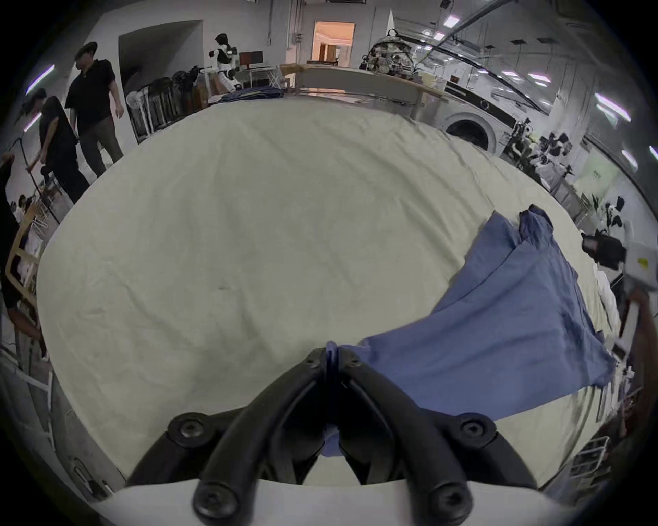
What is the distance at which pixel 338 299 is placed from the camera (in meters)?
0.157

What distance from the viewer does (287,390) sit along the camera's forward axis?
76 mm

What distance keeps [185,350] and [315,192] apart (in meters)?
0.211

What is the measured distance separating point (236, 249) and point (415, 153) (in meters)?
0.396

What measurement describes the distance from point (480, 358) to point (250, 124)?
575 mm

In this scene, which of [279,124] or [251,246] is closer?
[251,246]

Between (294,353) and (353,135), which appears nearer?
(294,353)

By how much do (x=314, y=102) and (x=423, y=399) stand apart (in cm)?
81.9

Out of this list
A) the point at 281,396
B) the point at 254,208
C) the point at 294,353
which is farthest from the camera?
the point at 254,208

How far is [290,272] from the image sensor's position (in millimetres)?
165

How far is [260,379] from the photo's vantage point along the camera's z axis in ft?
0.380

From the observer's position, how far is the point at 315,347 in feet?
0.440

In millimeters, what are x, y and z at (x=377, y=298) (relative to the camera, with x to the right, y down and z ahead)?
(41, 30, 161)

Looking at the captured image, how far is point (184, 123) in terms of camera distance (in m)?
0.396

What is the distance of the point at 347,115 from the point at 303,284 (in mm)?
553

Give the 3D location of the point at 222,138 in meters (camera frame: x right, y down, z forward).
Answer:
(-0.216, -0.253, 0.304)

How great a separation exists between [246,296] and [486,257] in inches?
11.03

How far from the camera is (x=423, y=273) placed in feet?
0.591

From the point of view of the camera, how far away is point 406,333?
0.486 feet

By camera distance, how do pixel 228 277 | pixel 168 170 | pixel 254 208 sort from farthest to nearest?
pixel 168 170
pixel 254 208
pixel 228 277

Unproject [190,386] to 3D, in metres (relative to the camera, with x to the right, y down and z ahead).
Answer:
(-0.104, 0.092, 0.102)

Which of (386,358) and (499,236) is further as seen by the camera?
(499,236)

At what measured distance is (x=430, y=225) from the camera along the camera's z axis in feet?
0.728
